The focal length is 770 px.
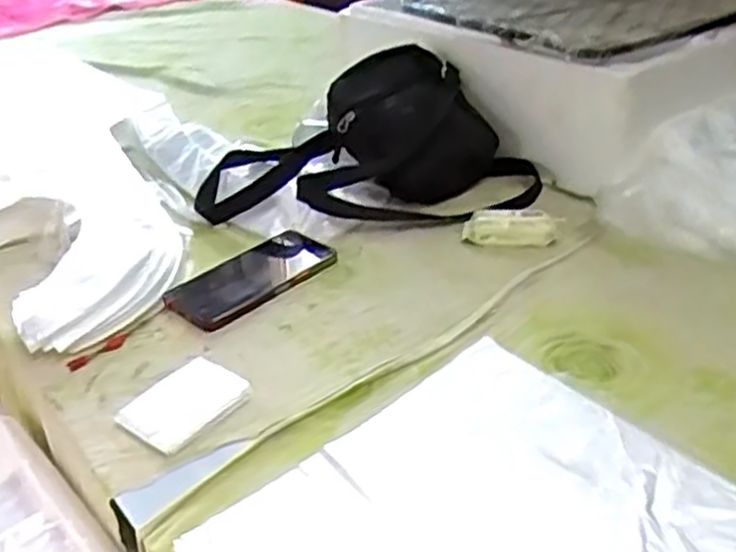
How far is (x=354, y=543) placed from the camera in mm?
484

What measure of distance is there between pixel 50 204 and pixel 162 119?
0.310m

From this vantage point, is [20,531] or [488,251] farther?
[488,251]

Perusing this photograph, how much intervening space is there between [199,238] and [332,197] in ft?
0.492

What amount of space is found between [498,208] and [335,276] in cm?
19.4

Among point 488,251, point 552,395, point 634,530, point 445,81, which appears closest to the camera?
point 634,530

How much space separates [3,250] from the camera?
0.859 meters

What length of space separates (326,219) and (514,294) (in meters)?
0.233

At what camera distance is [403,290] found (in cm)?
72.5

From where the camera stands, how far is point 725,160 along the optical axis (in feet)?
2.584

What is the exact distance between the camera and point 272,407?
1.950 ft

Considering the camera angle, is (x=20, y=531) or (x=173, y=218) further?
(x=173, y=218)

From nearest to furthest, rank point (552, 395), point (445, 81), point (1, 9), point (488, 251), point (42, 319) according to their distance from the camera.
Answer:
point (552, 395)
point (42, 319)
point (488, 251)
point (445, 81)
point (1, 9)

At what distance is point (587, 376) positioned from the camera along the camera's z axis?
2.006 ft

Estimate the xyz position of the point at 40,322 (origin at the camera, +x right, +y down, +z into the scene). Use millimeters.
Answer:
(-283, 40, 663)

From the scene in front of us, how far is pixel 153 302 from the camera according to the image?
0.727 m

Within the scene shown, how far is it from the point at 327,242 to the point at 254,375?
0.730 ft

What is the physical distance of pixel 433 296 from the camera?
0.711 metres

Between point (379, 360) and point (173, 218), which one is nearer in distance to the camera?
point (379, 360)

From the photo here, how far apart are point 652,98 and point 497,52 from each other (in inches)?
7.48

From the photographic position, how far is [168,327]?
70.2 cm

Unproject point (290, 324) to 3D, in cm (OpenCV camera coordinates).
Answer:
(-7.0, 4.3, 68.9)

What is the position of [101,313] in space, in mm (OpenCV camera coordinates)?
(-239, 33, 690)
